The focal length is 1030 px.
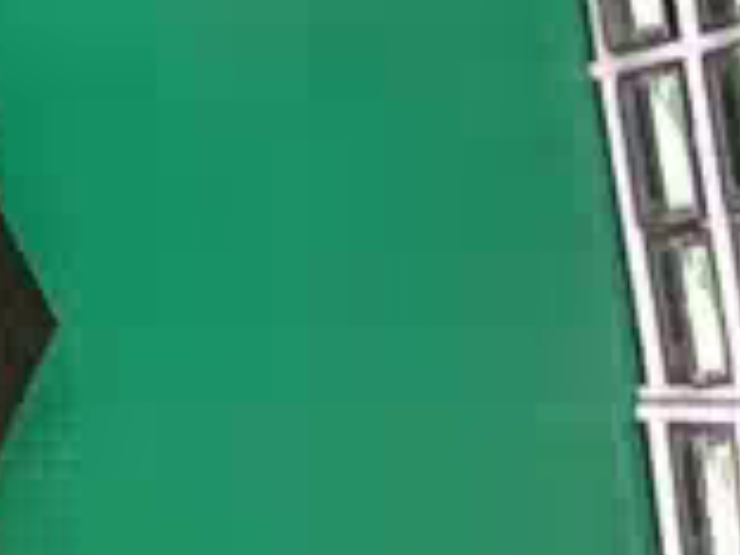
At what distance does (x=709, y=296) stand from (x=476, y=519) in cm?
16.0

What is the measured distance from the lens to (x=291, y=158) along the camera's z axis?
36.3 centimetres

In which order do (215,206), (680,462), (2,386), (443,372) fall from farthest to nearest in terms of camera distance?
(680,462) → (443,372) → (215,206) → (2,386)

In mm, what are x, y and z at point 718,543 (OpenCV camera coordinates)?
(164, 127, 503)

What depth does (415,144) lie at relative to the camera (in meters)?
0.415

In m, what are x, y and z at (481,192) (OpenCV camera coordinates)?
(0.046, -0.036, 0.445)

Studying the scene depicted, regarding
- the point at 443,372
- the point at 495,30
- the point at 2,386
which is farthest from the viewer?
the point at 495,30

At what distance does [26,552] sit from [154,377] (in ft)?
0.214

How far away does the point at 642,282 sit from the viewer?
51.3 centimetres

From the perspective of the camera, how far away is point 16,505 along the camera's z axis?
0.893ft

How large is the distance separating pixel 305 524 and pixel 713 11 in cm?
29.1

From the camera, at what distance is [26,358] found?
8.85 inches

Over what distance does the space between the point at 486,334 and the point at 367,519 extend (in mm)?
102

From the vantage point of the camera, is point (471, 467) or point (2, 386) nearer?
point (2, 386)

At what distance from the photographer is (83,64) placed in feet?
0.991

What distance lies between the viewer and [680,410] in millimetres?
509

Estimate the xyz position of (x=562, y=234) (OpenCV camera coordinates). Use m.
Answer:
(0.087, -0.019, 0.487)

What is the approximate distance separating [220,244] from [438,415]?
12.6 cm

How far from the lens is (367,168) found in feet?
1.289

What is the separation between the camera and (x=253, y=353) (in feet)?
1.123

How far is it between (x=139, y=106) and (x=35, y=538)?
13.4 cm

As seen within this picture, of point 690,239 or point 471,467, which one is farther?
point 690,239

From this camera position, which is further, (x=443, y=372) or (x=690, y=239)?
(x=690, y=239)
